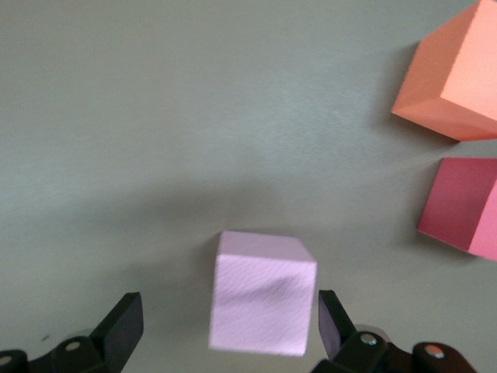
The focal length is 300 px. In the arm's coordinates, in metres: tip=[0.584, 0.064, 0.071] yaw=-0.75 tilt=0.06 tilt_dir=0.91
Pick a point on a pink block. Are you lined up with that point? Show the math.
Pink block: at (265, 281)
Where the gripper would land: (232, 283)
Error right in the picture ≈ 0.020 m
Error up in the picture ≈ 0.001 m
Picture right, in the arm's axes = (cos(yaw), sin(yaw)) = (cos(-0.75), sin(-0.75)) = (0.732, -0.682)
Picture up, in the arm's axes = (-sin(yaw), cos(yaw)) = (0.682, 0.732)
Move = error right × picture right + error up × picture up = 0.020 × (0.732, -0.682) + 0.001 × (0.682, 0.732) = (0.015, -0.013) m
Target = tip + move = (0.584, 0.064) + (0.015, -0.013) = (0.599, 0.051) m
Distance to move = √(0.015² + (-0.013)²) = 0.01985 m
Lined up (within 0.02 m)? 0.01985 < 0.02, so yes
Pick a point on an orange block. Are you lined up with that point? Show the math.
Orange block: at (447, 95)
Where the gripper would land: (232, 283)
Error right in the picture ≈ 0.131 m
Error up in the picture ≈ 0.111 m
Picture right, in the arm's axes = (cos(yaw), sin(yaw)) = (cos(-0.75), sin(-0.75)) = (0.732, -0.682)
Picture up, in the arm's axes = (-sin(yaw), cos(yaw)) = (0.682, 0.732)
Move = error right × picture right + error up × picture up = 0.131 × (0.732, -0.682) + 0.111 × (0.682, 0.732) = (0.172, -0.008) m
Target = tip + move = (0.584, 0.064) + (0.172, -0.008) = (0.756, 0.056) m
Distance to move = √(0.172² + (-0.008)²) = 0.172 m
Lined up (within 0.02 m)? 0.172 ≥ 0.02, so no
